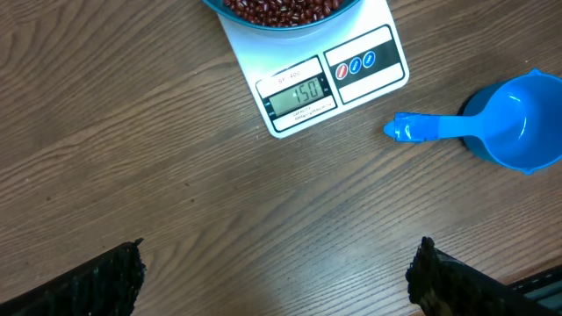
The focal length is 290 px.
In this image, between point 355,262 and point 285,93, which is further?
point 355,262

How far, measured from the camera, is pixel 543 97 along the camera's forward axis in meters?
0.272

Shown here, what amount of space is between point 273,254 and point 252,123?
152 mm

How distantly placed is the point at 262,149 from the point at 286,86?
0.240 ft

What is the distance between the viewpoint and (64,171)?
0.324 m

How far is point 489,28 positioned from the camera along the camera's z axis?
29.0 centimetres

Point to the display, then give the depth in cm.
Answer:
[299, 91], 28.8 cm

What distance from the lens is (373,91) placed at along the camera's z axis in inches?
11.30

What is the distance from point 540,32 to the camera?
289 mm

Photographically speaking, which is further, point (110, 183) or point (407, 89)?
point (110, 183)

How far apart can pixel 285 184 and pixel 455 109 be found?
0.198m

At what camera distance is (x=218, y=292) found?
337 mm

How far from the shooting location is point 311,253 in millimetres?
327

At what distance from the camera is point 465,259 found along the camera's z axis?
1.055ft

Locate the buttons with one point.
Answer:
(356,63)

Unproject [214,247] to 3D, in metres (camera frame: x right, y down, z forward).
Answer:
(-0.078, 0.102, 0.330)

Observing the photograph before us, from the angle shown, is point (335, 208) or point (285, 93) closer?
point (285, 93)

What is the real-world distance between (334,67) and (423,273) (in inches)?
8.97

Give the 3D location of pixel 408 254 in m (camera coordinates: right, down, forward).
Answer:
(0.144, 0.108, 0.323)
